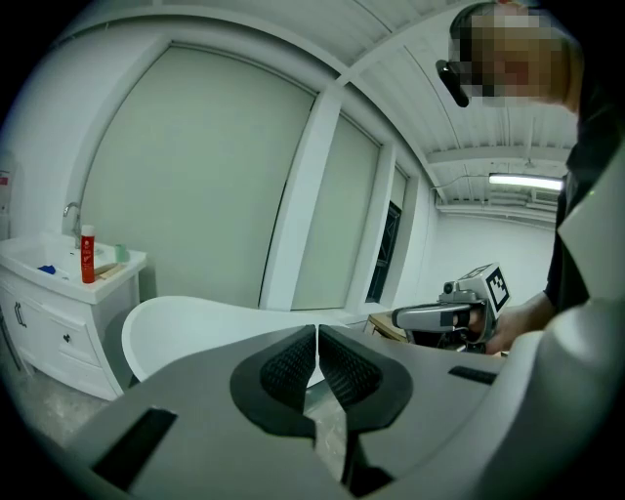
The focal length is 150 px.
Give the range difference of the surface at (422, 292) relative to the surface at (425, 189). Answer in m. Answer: 0.53 metres
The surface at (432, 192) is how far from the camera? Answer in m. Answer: 2.19 metres
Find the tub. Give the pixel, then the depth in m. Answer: (215, 321), 0.68 metres
